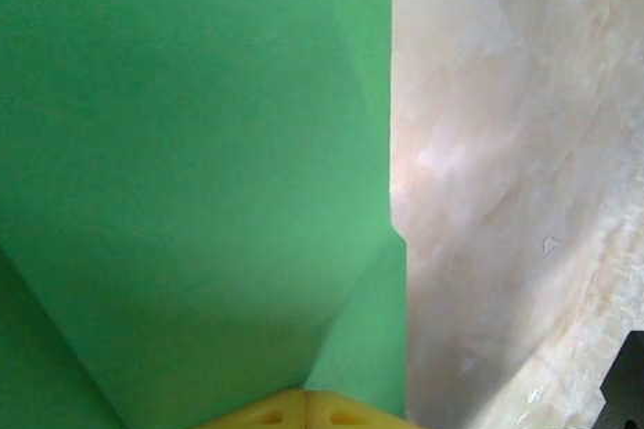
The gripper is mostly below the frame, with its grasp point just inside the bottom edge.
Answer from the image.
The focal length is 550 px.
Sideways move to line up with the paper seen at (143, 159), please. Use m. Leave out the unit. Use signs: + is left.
0.02
